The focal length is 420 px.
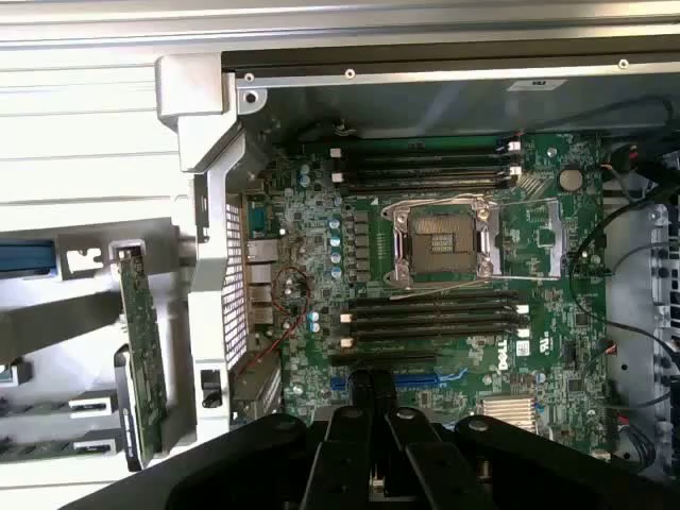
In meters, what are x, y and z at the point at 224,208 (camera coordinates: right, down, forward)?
(-0.062, -0.028, 0.226)

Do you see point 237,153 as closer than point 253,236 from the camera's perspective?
Yes

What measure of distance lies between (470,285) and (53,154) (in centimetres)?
39.1

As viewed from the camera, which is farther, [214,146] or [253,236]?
[253,236]

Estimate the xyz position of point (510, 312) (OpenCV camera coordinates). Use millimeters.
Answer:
(147, 45, 357)

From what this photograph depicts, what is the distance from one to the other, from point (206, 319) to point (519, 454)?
0.16 m

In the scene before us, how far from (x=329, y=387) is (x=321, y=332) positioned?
0.05 m

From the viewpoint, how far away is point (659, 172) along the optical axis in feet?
1.10

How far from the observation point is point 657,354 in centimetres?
35.9

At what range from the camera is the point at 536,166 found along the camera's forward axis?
1.180 feet

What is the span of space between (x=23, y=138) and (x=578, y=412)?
556 millimetres

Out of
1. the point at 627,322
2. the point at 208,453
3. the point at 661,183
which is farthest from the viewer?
the point at 627,322

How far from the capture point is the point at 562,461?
85 mm

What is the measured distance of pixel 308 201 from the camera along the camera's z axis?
36.0cm

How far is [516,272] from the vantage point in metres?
0.36

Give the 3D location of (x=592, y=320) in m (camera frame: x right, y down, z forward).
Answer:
(0.222, 0.053, 0.364)

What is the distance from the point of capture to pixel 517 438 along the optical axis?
9.4cm

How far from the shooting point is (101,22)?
0.37m

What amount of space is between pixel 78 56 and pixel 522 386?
0.49 metres

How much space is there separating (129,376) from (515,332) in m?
0.31

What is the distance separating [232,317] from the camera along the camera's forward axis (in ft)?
0.86

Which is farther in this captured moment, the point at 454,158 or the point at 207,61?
the point at 454,158

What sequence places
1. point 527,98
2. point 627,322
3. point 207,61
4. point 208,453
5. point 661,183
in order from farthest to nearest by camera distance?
point 627,322 > point 661,183 > point 527,98 > point 207,61 > point 208,453
